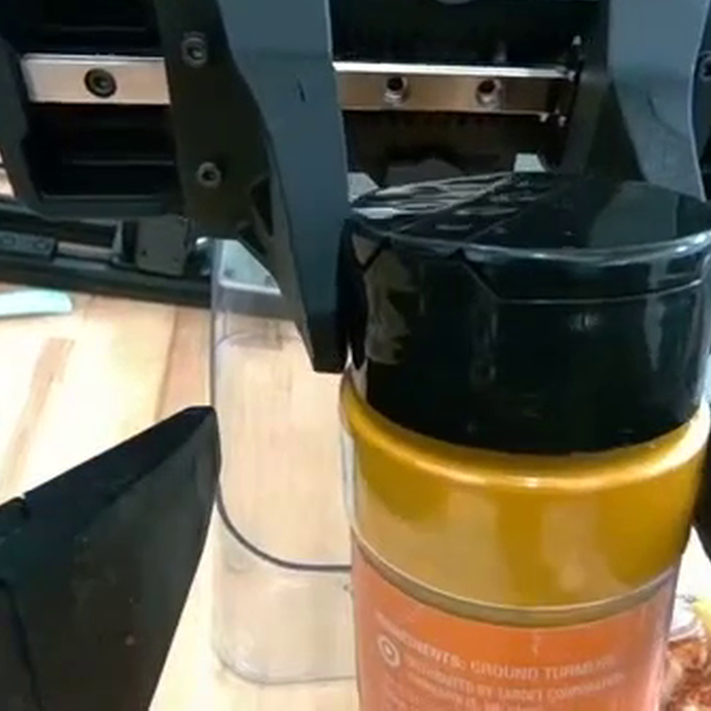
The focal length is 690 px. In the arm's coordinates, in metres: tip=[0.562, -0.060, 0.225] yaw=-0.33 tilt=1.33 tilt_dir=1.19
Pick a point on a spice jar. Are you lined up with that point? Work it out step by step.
Spice jar: pixel (529, 436)
Where the gripper would land if lowered vertically: (464, 440)
Offset right in the image ≈ -0.002 m
Offset up in the image ≈ -0.027 m
Image right, in the arm's axes = (cos(yaw), sin(yaw)) = (cos(-0.33), sin(-0.33)) = (0.946, -0.324)
Image up, in the arm's axes = (-sin(yaw), cos(yaw)) = (0.324, 0.946)
Move = offset right × image right + offset up × image up = -0.002 × (0.946, -0.324) + (-0.027) × (0.324, 0.946) = (-0.011, -0.025) m
New position = tip + move = (0.562, -0.060) + (-0.011, -0.025) = (0.551, -0.085) m
Distance to move = √((-0.011)² + (-0.025)²) = 0.027 m
Lined up (within 0.02 m)? 0.027 ≥ 0.02, so no
